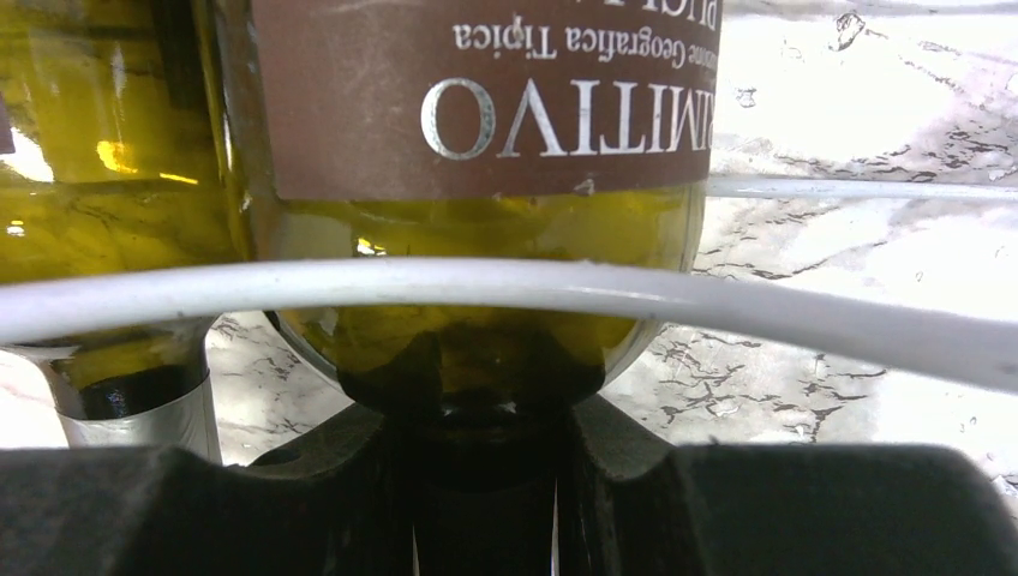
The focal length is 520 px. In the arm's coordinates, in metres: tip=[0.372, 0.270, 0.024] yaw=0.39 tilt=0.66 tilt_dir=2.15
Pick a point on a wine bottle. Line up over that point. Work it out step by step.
Wine bottle: pixel (111, 180)
Going straight down, the gripper lands at: (497, 350)
Error right in the image ≈ -0.057 m
Error up in the image ≈ 0.051 m
Image right, in the arm's axes = (cos(yaw), sin(yaw)) = (cos(0.39), sin(0.39)) = (0.925, 0.380)
Image up, in the arm's axes = (-sin(yaw), cos(yaw)) = (-0.380, 0.925)
Move = error right · image right + error up · image up = -0.057 · (0.925, 0.380) + 0.051 · (-0.380, 0.925) = (-0.072, 0.026) m
Target = tip + move = (0.372, 0.270) + (-0.072, 0.026) = (0.300, 0.296) m
Distance to move = √((-0.072)² + 0.026²) = 0.077 m
Lined up before the move (within 0.02 m)? 0.077 ≥ 0.02, so no
